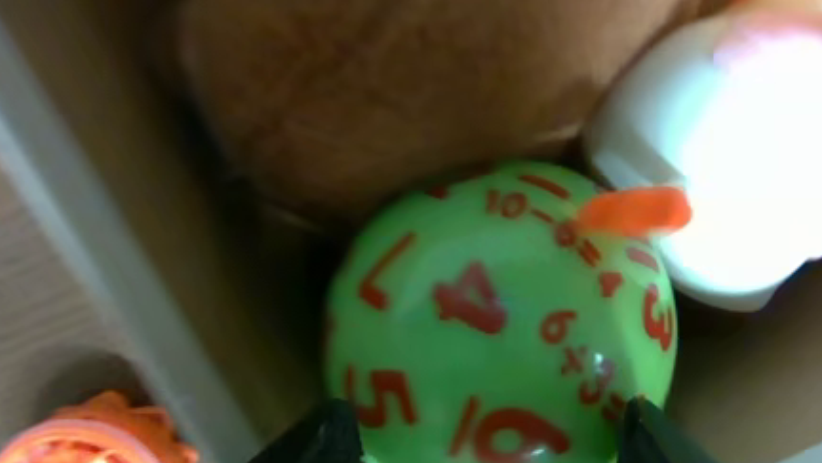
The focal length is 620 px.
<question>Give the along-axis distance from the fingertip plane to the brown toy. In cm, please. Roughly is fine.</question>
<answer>3cm</answer>
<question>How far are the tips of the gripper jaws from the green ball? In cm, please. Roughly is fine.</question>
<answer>2cm</answer>
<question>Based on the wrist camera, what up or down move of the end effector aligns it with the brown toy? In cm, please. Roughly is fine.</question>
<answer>Up by 6cm</answer>
